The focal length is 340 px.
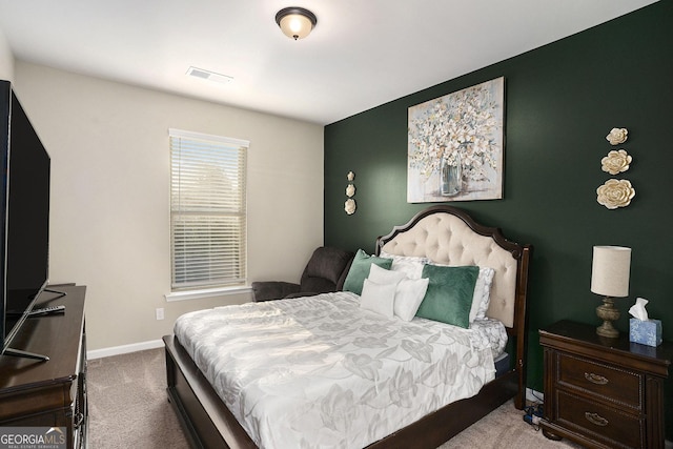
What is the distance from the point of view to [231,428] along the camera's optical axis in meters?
1.56

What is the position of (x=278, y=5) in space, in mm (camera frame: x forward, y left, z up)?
(2154, 369, 1385)

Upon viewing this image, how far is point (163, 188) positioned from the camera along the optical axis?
3.66 meters

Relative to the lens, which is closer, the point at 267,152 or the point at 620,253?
the point at 620,253

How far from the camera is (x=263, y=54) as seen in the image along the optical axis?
2.78 metres

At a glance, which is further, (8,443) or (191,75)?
(191,75)

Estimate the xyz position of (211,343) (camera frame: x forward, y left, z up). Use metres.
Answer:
(2.08, 0.76, -0.73)

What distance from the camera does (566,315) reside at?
2.50 m

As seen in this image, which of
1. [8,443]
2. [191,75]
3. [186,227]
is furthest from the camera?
[186,227]

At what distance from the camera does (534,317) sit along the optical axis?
2.68 m

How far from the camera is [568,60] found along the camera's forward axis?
2512 mm

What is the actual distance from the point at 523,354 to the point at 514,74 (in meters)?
2.24

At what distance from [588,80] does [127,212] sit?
4.16m

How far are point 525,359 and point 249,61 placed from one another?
10.7ft

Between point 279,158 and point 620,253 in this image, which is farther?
point 279,158

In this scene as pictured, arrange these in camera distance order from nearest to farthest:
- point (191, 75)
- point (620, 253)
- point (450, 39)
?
point (620, 253), point (450, 39), point (191, 75)

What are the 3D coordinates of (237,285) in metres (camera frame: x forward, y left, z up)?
(4.21, 1.23, -0.75)

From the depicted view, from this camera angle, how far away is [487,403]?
235 centimetres

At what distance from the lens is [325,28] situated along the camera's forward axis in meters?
2.40

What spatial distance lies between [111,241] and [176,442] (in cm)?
214

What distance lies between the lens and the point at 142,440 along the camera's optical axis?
2.14m

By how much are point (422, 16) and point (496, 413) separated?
9.28ft

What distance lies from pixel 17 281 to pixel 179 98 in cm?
295
